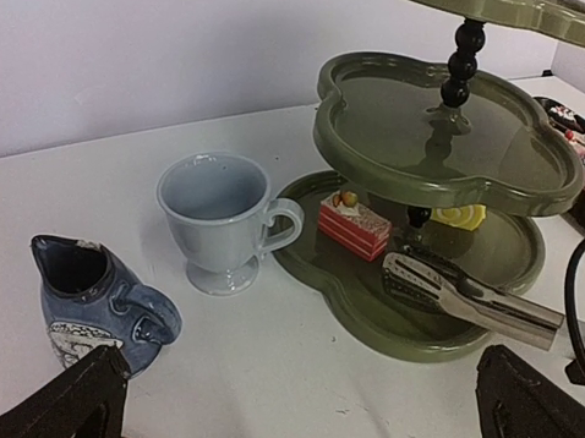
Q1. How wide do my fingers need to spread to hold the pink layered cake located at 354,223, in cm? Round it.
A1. 4 centimeters

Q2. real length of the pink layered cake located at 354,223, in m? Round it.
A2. 0.07 meters

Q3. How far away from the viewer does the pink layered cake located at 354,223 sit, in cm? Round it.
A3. 37 centimeters

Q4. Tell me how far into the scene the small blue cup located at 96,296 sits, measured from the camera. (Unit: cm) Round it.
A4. 23 centimeters

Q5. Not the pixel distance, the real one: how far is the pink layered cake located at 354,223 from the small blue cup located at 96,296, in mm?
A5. 223 millimeters

